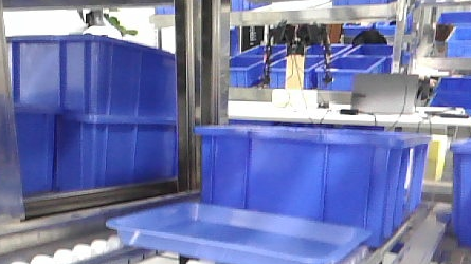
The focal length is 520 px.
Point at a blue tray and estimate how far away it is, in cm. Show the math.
Location: (242, 233)
Edges: (114, 217), (348, 256)
Span in pixels = √((348 − 114)² + (256 − 217)²) = 237 px
True span ≈ 35.6 cm
Depth = focal length × true span / span in pixels = 520 × 35.6 / 237 = 78.1 cm
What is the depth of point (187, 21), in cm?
112.0
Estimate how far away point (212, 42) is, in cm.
116.1
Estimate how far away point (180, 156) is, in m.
1.200
